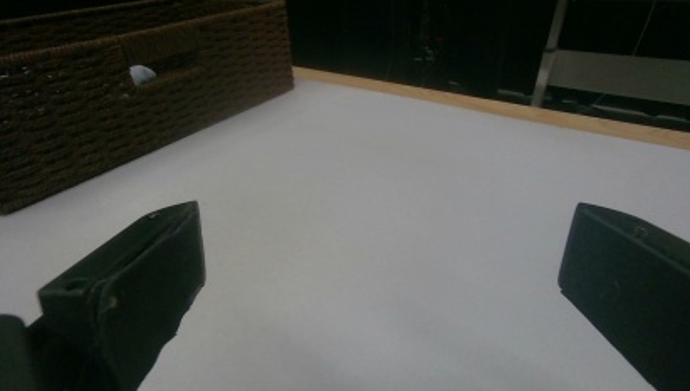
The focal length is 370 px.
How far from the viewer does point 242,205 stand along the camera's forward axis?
314 mm

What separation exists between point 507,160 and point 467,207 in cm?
9.0

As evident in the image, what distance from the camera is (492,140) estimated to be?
38.7cm

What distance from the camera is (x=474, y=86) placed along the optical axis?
187.1 cm

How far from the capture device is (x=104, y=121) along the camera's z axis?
0.352m

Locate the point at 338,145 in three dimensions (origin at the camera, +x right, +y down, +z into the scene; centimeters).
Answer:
(-0.7, -5.4, 39.5)

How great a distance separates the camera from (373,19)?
1513 millimetres

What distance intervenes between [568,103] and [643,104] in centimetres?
31.6

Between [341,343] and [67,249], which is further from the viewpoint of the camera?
[67,249]

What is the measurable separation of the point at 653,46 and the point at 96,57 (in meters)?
1.882

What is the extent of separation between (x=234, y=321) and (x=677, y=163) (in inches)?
15.86

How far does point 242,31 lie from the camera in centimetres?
44.6

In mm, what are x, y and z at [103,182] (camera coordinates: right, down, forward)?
(-238, -13, 354)

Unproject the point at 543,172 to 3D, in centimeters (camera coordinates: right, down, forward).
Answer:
(18.1, -2.1, 33.3)

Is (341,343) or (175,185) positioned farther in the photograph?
(175,185)

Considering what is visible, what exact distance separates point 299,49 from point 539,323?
1464mm

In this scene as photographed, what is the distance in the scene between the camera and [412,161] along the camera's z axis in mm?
359

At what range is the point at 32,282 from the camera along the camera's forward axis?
0.252 m

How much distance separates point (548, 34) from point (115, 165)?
5.715ft

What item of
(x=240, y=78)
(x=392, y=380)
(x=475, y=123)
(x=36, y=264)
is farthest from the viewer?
(x=240, y=78)

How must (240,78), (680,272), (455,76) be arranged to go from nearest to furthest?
(680,272) → (240,78) → (455,76)

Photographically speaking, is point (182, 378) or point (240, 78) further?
point (240, 78)

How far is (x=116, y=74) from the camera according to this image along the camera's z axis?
0.348 m
